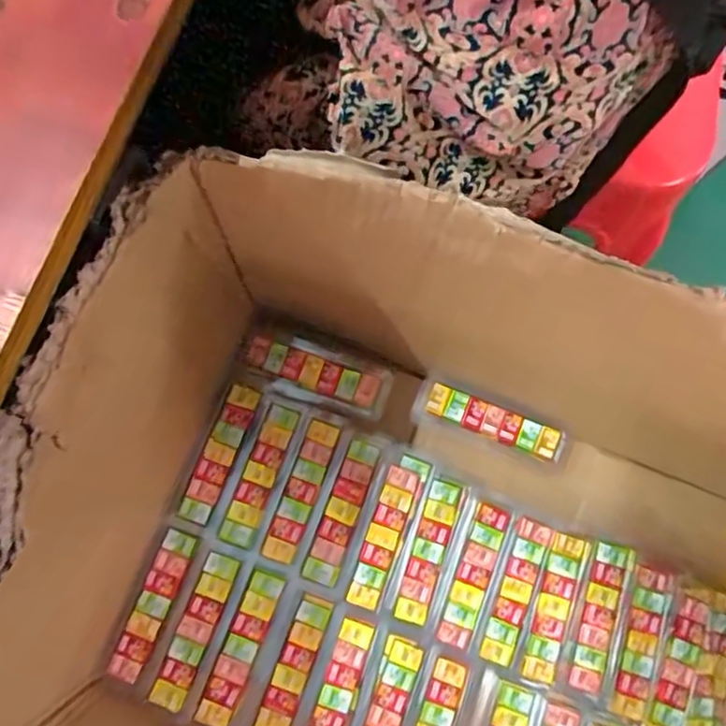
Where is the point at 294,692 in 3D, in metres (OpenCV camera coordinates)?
(-0.056, 0.266, 0.493)

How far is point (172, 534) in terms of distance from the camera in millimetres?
504

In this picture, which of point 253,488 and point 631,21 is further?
point 253,488

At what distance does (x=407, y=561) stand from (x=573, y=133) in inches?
14.09

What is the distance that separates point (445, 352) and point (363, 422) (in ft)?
0.31

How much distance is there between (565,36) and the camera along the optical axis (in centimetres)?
30.2

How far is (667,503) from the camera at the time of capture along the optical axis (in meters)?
0.57

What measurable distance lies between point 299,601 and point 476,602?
14.9cm

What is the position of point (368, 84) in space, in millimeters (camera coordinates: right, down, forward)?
(3, -153, 335)

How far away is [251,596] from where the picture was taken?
50.0 cm

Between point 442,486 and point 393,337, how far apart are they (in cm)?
14.0

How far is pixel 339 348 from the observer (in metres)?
0.54

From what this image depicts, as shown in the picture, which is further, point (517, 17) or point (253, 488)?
point (253, 488)

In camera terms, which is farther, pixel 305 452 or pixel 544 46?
pixel 305 452

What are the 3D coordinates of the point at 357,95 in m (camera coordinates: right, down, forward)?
(-0.003, -0.148, 0.338)

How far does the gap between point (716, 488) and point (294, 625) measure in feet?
1.31

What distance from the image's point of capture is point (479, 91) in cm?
33.1

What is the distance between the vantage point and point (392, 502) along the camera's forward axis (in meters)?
0.53

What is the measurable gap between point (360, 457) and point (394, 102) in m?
0.30

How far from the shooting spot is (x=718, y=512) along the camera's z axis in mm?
562

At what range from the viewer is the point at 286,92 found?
13.75 inches
